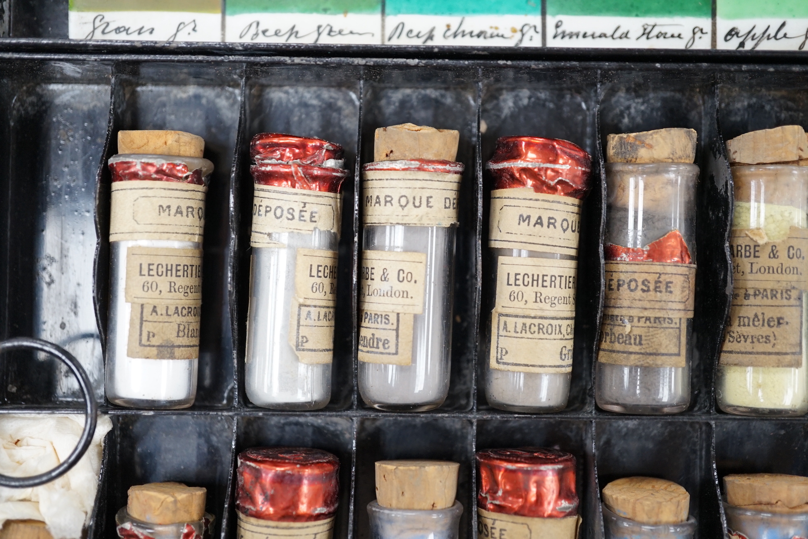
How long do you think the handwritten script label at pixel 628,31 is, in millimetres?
Approximately 36 mm

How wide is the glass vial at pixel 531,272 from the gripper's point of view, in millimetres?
Approximately 16 mm

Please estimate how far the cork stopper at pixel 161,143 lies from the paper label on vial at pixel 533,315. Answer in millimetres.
Approximately 82 mm

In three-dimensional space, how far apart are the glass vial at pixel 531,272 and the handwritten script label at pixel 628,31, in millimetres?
Approximately 64 mm

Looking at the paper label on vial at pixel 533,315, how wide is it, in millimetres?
Approximately 22 mm

